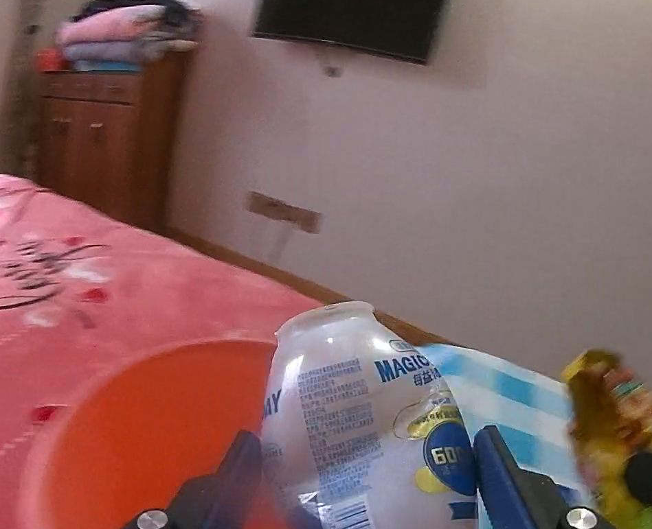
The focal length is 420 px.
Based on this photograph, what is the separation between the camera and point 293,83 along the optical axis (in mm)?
1585

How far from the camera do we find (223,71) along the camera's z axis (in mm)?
1691

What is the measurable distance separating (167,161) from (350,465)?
2035mm

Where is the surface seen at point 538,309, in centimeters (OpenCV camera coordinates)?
(79.2, 14.8, 142.5)

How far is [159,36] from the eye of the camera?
1440 mm

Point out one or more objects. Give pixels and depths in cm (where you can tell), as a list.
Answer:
- orange bucket (113, 431): 20.8 cm
- clear plastic bottle (367, 452)
- wooden cabinet (106, 136): 167.5 cm
- wall TV (354, 6): 131.0 cm
- wrapper (622, 425): 11.2 cm

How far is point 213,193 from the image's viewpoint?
1891mm

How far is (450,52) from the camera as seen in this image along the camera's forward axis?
4.283 feet

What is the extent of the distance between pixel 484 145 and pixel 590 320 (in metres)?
0.760

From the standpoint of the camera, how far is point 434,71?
1.350m

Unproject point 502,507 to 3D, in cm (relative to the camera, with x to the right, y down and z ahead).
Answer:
(4.1, 5.6, 8.1)

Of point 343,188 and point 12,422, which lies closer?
point 12,422

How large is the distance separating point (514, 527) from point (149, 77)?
1896 millimetres

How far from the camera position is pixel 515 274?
4.703 ft

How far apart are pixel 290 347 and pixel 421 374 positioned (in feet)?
0.131

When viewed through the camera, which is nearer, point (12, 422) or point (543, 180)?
point (12, 422)

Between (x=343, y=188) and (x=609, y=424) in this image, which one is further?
(x=343, y=188)

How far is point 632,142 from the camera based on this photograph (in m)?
1.114
